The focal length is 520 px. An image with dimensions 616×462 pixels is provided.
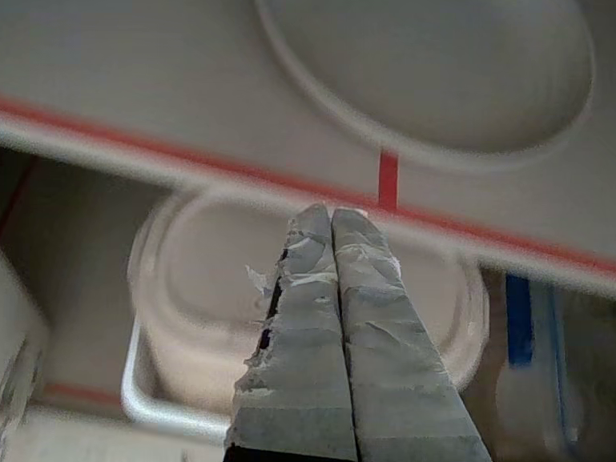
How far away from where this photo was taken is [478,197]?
26.7 centimetres

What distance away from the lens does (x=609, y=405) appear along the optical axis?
0.483 metres

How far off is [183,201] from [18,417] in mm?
293

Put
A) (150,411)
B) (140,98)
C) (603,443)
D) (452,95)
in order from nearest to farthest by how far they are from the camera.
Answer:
(140,98) → (452,95) → (150,411) → (603,443)

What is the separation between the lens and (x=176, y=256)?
1.056 feet

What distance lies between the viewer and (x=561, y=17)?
1.050 feet

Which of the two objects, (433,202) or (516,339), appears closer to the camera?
(433,202)

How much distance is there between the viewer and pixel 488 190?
0.270 meters

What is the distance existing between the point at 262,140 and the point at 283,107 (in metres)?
0.023

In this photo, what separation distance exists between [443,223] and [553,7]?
0.555 ft

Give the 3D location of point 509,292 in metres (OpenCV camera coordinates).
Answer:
(0.204, 0.063, 0.532)

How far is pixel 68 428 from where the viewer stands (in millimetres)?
500

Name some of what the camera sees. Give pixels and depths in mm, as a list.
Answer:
- dish (427,58): 289 mm

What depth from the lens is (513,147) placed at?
0.272 m

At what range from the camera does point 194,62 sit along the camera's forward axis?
0.246m

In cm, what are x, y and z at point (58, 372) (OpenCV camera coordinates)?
(-27.1, 15.4, 54.4)

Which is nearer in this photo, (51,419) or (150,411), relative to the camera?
(150,411)

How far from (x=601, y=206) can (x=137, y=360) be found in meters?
0.325
